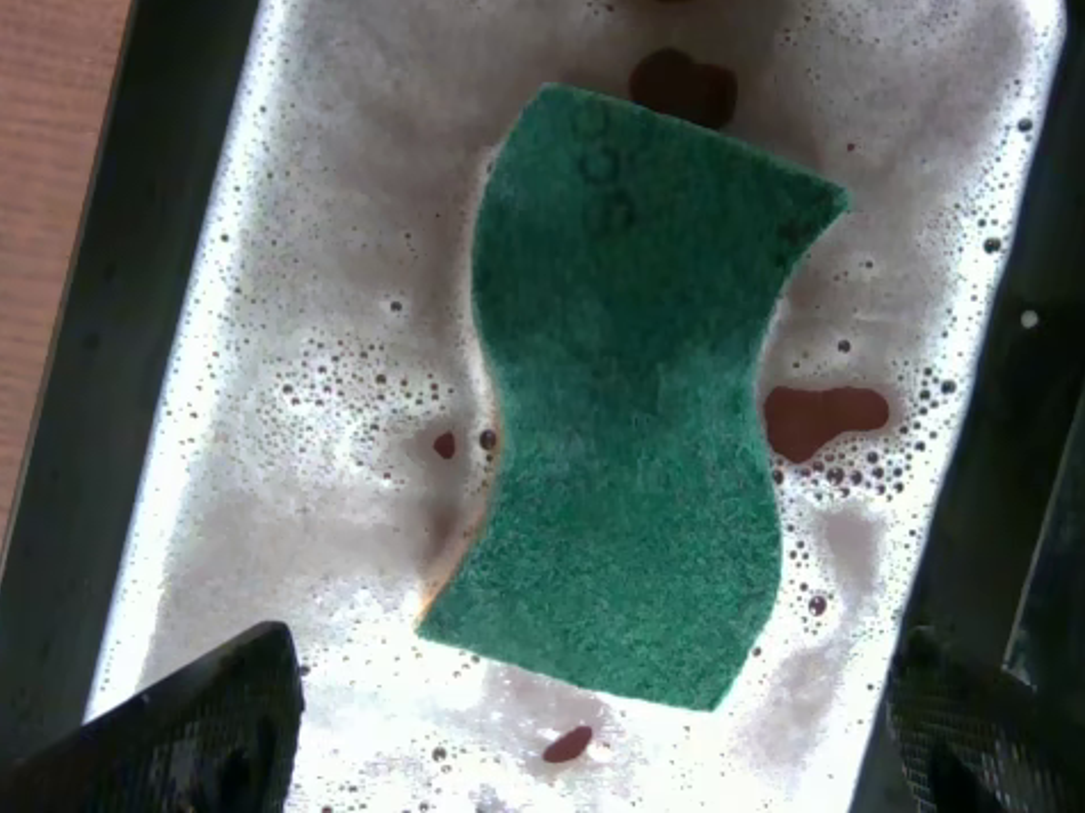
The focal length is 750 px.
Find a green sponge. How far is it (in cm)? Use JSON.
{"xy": [627, 403], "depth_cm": 14.6}
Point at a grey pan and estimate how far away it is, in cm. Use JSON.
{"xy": [204, 448], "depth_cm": 15.9}
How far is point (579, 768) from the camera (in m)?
0.171
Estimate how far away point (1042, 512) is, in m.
0.160
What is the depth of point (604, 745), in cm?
17.1
